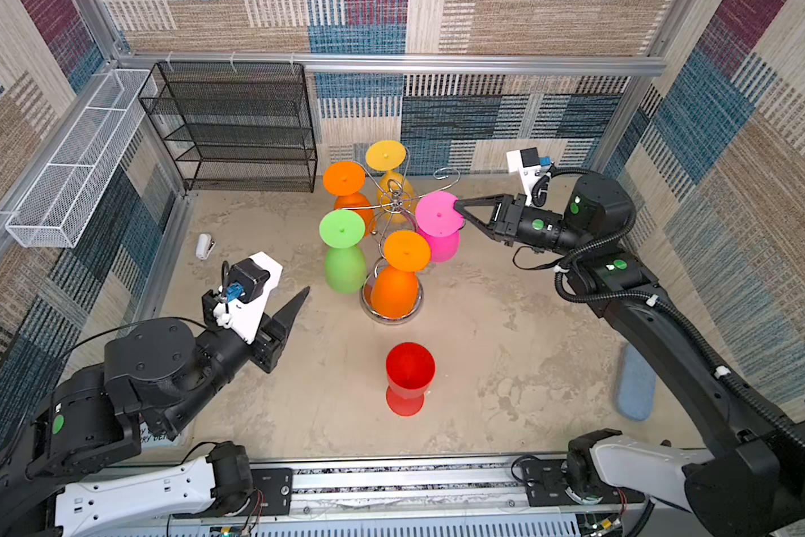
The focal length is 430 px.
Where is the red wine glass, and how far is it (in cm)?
(410, 371), 79.6 cm
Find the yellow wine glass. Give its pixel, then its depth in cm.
(397, 198), 74.1 cm
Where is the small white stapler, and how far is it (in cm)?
(205, 244), 105.3 cm
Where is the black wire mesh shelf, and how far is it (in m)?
(228, 126), 1.126 m
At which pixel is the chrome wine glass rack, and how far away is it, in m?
(395, 320), 0.964 m
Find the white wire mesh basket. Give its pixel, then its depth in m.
(55, 207), 0.720 m
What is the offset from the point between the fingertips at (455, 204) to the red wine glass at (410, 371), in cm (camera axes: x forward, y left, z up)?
11.8, 6.1, -30.3
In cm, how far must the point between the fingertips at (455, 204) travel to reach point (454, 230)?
4.0
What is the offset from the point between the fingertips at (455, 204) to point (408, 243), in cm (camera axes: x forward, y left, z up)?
1.0, 7.4, -6.1
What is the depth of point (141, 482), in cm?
58.2
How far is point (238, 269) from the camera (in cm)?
40.2
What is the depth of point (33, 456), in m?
0.38
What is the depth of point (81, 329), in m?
0.84
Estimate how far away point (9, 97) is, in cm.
68.2
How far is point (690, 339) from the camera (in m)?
0.47
